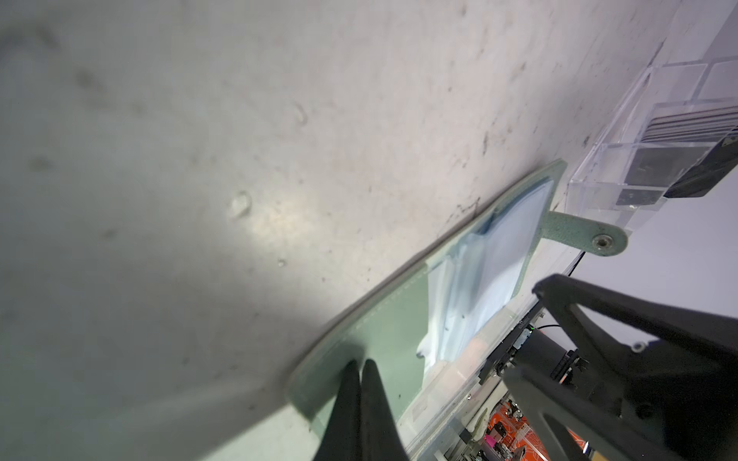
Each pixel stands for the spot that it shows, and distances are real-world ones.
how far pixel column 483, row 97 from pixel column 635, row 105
19.0 centimetres

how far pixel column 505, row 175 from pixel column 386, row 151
6.4 centimetres

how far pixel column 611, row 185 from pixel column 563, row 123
12.0 centimetres

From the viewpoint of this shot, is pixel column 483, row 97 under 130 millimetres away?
yes

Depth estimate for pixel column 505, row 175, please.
9.8 centimetres

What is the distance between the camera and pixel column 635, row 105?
17.7 centimetres

